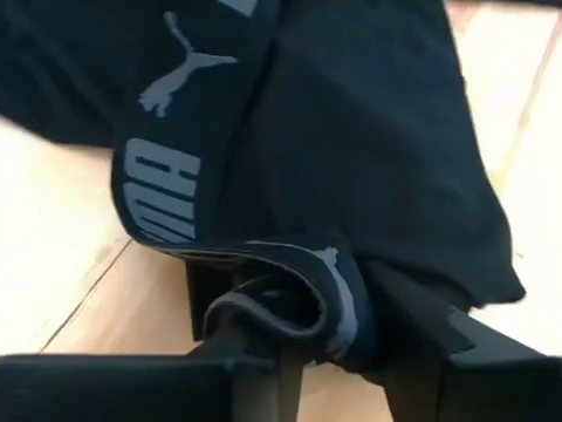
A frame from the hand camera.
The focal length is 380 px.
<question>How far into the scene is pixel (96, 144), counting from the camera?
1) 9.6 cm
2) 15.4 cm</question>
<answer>2) 15.4 cm</answer>
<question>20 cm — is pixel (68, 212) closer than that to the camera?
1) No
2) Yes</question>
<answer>2) Yes</answer>
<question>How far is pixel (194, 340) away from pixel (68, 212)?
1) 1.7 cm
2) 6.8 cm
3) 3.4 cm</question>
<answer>2) 6.8 cm</answer>
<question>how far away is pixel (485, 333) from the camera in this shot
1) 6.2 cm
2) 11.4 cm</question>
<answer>1) 6.2 cm</answer>
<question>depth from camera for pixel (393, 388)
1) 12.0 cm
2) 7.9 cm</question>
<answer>2) 7.9 cm</answer>
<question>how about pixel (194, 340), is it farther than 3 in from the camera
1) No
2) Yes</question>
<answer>2) Yes</answer>
